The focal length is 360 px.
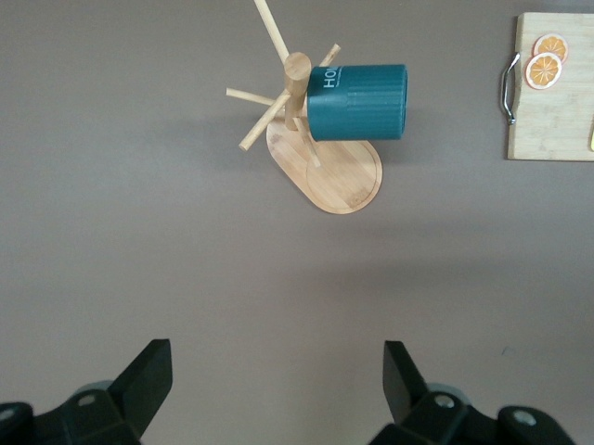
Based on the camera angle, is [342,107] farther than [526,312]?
No

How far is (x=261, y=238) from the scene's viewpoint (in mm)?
623

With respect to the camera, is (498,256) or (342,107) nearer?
(342,107)

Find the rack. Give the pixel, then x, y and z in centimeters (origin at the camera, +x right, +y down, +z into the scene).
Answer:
[338, 181], at (6.5, -7.7, 61.0)

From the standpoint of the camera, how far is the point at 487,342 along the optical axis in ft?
2.165

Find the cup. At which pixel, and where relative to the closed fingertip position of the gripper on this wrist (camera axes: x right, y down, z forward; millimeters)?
(357, 102), offset (68, -186, 192)

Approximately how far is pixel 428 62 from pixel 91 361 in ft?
2.567

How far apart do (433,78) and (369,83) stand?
32.1 cm

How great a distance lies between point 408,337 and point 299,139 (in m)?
0.404

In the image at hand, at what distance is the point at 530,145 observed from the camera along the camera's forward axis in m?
0.609

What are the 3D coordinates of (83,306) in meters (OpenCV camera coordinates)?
(-0.376, 0.139, 0.622)

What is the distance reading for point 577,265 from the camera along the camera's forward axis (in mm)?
652

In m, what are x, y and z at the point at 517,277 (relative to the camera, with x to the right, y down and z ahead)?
(0.396, 0.093, 0.649)

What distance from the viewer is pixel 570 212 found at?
642mm

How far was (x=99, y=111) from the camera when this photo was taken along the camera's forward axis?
0.590m

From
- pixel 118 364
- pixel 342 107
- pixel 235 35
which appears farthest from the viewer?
pixel 118 364

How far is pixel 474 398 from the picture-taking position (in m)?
0.670

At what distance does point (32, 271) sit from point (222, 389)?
1.276ft

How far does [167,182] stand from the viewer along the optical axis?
1.988 feet
